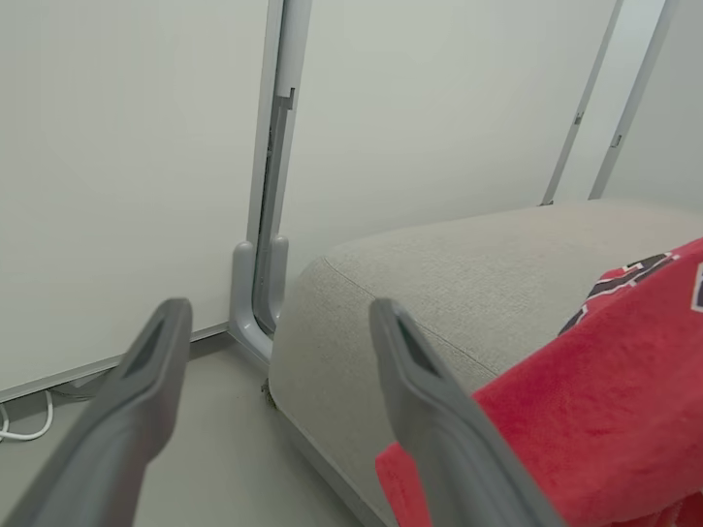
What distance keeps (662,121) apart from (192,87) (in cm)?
124.5

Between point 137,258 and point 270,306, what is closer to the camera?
point 137,258

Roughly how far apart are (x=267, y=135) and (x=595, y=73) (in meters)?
1.104

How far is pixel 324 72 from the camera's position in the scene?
77.5 centimetres

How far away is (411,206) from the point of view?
1.101 meters

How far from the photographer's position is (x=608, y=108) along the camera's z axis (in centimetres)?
141.1

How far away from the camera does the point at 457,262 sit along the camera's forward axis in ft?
1.844

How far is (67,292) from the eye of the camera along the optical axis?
0.615m

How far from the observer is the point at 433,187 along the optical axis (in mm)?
1133

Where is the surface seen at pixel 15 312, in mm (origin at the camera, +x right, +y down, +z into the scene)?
(-444, 65, 574)

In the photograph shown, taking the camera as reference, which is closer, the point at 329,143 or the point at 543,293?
the point at 543,293

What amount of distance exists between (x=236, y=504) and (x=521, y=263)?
1.573ft

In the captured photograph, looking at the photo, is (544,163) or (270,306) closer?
(270,306)

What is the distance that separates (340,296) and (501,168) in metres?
0.914

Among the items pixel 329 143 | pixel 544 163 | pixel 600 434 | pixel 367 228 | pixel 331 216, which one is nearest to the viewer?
pixel 600 434

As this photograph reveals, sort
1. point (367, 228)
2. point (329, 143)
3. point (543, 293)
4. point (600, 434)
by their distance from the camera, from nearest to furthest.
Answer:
point (600, 434), point (543, 293), point (329, 143), point (367, 228)

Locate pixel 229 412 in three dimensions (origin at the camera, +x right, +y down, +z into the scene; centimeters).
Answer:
(-20.1, 24.8, 75.9)

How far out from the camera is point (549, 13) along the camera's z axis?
1132 mm

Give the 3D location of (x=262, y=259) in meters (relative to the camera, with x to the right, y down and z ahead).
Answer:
(-0.164, -0.008, 0.864)

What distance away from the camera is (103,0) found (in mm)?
514

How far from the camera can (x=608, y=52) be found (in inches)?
54.03

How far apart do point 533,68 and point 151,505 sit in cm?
121.9

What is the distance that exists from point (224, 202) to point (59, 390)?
0.406 m
